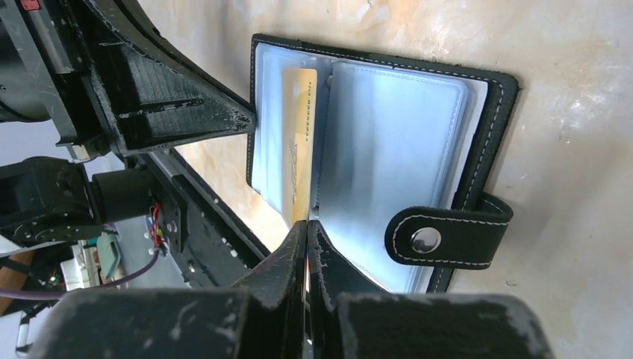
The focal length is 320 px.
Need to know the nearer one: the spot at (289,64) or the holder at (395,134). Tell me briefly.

Looks like the holder at (395,134).

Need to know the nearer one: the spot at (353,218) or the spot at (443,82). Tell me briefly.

Looks like the spot at (443,82).

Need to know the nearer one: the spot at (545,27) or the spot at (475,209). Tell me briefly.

Looks like the spot at (545,27).

